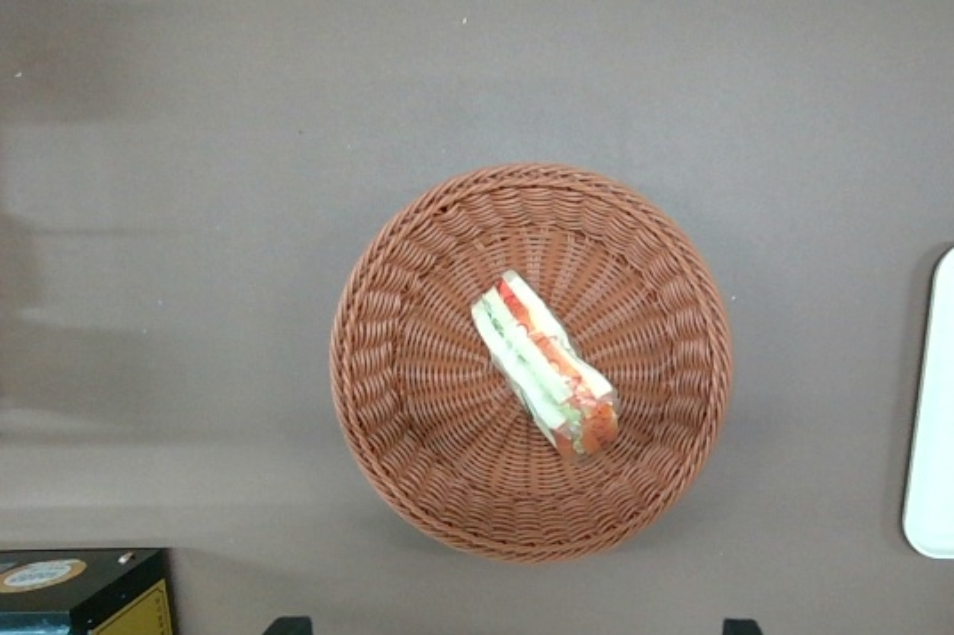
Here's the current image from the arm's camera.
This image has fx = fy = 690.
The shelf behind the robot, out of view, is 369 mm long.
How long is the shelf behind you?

369 mm long.

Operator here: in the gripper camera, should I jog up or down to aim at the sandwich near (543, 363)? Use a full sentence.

In the camera picture, the vertical way to aim at the sandwich near (543, 363) is up.

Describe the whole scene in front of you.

A round brown wicker basket sits on a plain grey-brown surface with a wrapped sandwich inside it. Part of a white, round-cornered object shows at the right edge, and a black and yellow box is in the lower left corner. Two dark tips, probably my gripper's, poke in at the bottom edge.

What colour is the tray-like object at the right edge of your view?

It is white.

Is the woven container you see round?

Yes, it's round.

